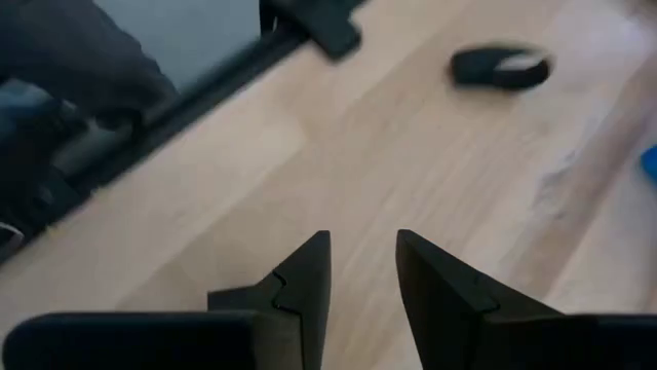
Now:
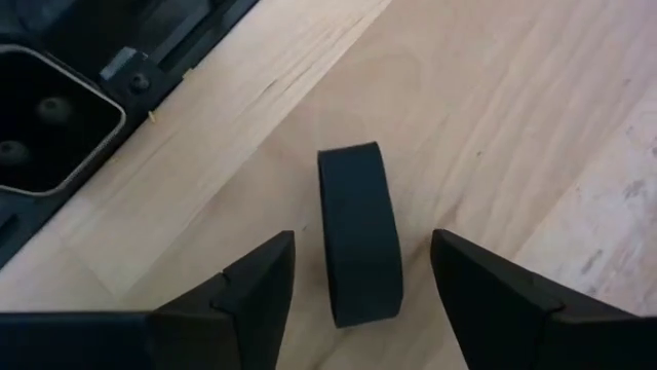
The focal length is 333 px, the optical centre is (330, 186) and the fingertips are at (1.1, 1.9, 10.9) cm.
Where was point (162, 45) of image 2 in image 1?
[77, 158]
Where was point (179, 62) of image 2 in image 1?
[88, 176]
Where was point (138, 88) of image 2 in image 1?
[39, 201]
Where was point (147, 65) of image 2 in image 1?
[54, 177]
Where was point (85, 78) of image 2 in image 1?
out of view
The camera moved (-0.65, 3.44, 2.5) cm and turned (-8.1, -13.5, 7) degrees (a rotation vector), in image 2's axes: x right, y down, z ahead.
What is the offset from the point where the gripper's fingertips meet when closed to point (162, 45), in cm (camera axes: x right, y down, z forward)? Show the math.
In image 1: (77, 158)
Lens distortion: small
Without the rotation = (77, 158) rotated by (8.1, 13.5, -7) degrees = (177, 140)
Parallax in y = 140 - 45 = 95 px
Pixels from centre = 140 - 186 = -46 px
Depth = (focal length * move down - pixels from centre * move ahead) / parallax = (333 * 3.44 - (-46) * 2.5) / 95 = (1145.52 - (-115)) / 95 = 1260.52 / 95 = 13.3 cm
Right of the camera = (x - centre x) * depth / focal length = (162 - 330) * 13.3 / 333 = -6.7 cm
Down from the camera = (y - centre y) * depth / focal length = (45 - 186) * 13.3 / 333 = -5.6 cm
Offset = (right, down, depth) - fingertips = (-6.7, -5.6, 13.3) - (1.1, 1.9, 10.9) = (-7.8, -7.5, 2.4) cm
Between the fingers? no
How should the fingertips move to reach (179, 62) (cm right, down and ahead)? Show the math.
In image 1: (88, 176)
Lens distortion: small
Without the rotation = (88, 176) rotated by (8.1, 13.5, -7) degrees = (188, 154)
Parallax in y = 154 - 62 = 92 px
Pixels from centre = 154 - 186 = -32 px
Depth = (focal length * move down - pixels from centre * move ahead) / parallax = (333 * 3.44 - (-32) * 2.5) / 92 = (1145.52 - (-80)) / 92 = 1225.52 / 92 = 13.3 cm
Right of the camera = (x - centre x) * depth / focal length = (179 - 330) * 13.3 / 333 = -6.0 cm
Down from the camera = (y - centre y) * depth / focal length = (62 - 186) * 13.3 / 333 = -5.0 cm
Offset = (right, down, depth) - fingertips = (-6.0, -5.0, 13.3) - (1.1, 1.9, 10.9) = (-7.1, -6.9, 2.4) cm
Between the fingers? no
